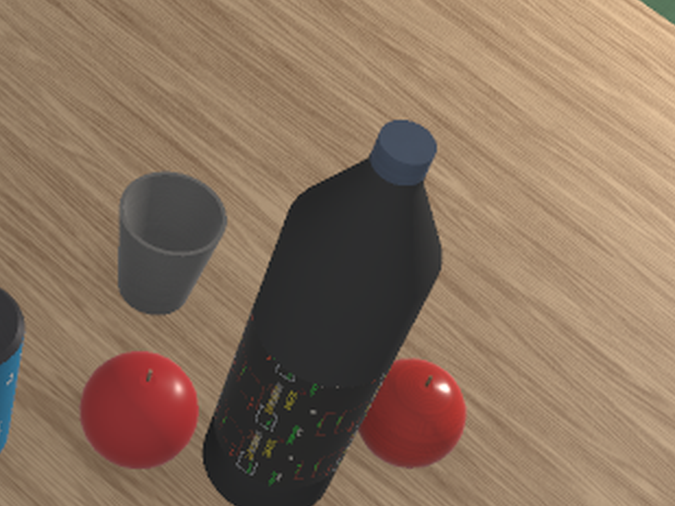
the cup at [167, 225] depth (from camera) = 100.8 cm
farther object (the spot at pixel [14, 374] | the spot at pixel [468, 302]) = the spot at pixel [468, 302]
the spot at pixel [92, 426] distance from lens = 88.3 cm
